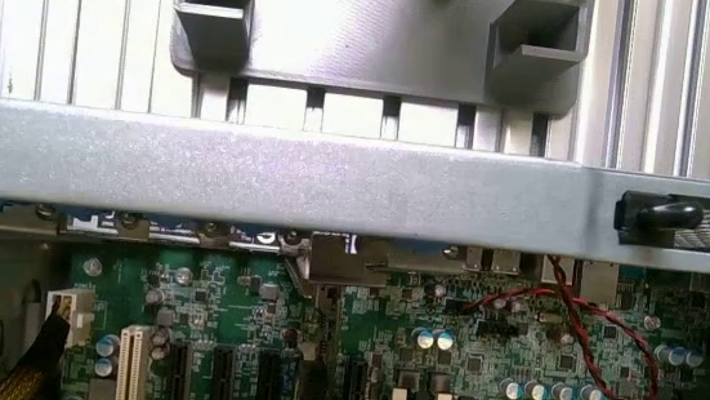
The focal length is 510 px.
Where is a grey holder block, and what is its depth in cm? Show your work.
Position in the image: (531, 74)
Opposite edges: (488, 42), (585, 51)
Size in pixels = sqrt((585 - 488)^2 + (51 - 42)^2) = 97 px
Physical size ≈ 4.8 cm
Distance from the camera = focal length * physical size / size in pixels = 510 * 4.8 / 97 = 25.2 cm
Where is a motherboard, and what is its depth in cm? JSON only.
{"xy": [491, 381], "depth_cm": 24.5}
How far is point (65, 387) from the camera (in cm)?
23.4
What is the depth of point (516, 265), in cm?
22.8
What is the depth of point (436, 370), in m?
0.244
